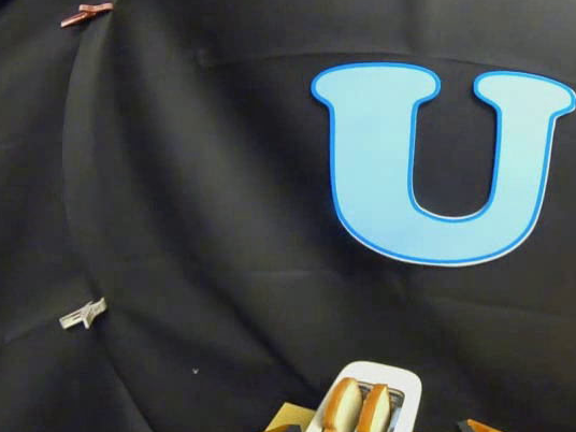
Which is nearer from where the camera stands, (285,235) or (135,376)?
(285,235)

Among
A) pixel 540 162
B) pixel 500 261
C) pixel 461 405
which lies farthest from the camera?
pixel 461 405

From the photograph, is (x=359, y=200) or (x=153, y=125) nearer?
(x=359, y=200)

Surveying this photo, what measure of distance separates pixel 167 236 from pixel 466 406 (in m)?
0.644

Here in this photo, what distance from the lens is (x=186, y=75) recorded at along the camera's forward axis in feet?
1.714

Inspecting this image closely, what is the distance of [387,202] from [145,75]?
498 mm

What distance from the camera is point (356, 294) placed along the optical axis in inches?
19.50

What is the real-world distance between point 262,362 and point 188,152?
0.455 meters

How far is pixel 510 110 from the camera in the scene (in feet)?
1.118

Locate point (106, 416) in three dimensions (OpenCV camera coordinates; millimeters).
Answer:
(-478, 484, 608)

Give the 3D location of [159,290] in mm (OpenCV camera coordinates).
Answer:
(-263, 153, 643)

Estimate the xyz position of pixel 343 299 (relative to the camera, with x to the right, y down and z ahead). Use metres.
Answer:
(0.083, 0.144, 0.505)

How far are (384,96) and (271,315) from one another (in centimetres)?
42.1

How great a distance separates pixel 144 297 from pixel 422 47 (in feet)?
2.242

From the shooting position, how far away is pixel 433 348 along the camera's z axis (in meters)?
0.458

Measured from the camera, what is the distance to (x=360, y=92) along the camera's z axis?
0.421 meters

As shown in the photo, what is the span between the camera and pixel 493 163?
37.0 centimetres

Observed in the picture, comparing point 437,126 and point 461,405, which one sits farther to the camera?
point 461,405

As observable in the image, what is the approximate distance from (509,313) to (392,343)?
0.193 meters

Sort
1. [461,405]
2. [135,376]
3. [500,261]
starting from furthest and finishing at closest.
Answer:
[135,376] > [461,405] > [500,261]

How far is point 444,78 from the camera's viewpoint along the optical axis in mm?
373

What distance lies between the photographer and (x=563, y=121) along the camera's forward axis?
312 mm

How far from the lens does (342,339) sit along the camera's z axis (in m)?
0.518
